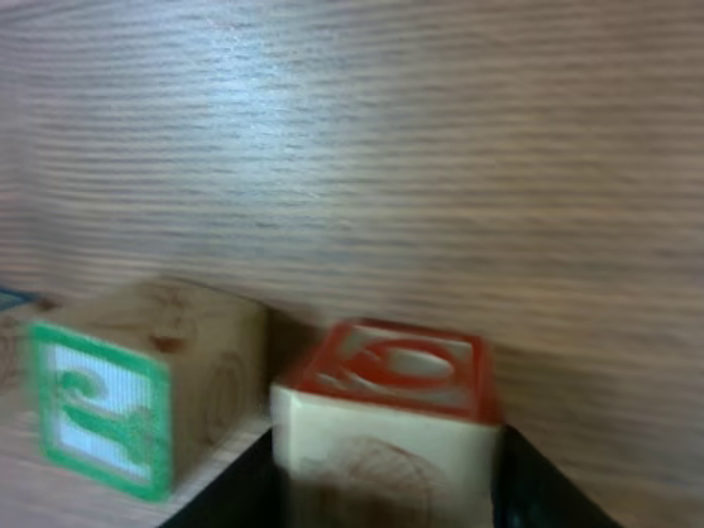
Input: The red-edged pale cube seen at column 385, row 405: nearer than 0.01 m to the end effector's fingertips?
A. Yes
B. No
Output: B.
